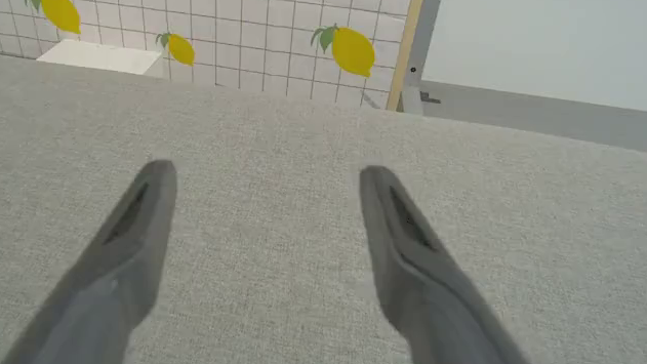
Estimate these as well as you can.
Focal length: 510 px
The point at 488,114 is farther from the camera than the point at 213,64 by 7 inches.
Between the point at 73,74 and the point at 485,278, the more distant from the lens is the point at 73,74.
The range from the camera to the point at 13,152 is 13 inches.
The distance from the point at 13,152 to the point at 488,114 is 40 inches.
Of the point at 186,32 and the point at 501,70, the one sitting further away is the point at 501,70.
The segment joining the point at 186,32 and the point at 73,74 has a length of 21 inches.
